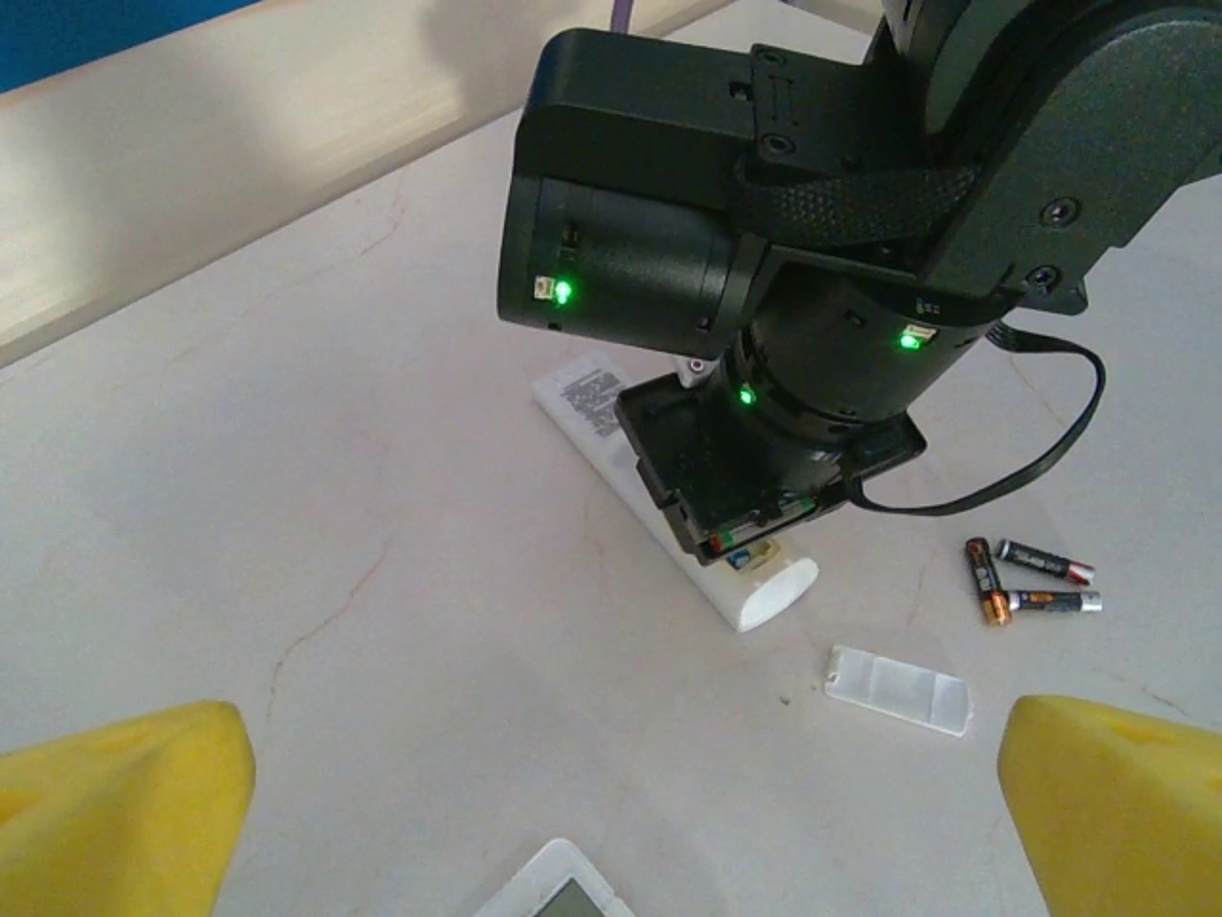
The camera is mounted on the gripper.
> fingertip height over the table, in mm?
About 232 millimeters.
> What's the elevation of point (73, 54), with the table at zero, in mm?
About 133 millimeters.
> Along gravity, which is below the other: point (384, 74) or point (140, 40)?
Point (384, 74).
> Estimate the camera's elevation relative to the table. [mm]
About 328 millimeters.
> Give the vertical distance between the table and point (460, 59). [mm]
About 41 millimeters.
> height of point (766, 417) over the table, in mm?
About 149 millimeters.
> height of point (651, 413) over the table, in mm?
About 119 millimeters.
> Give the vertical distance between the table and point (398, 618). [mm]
About 0 millimeters.
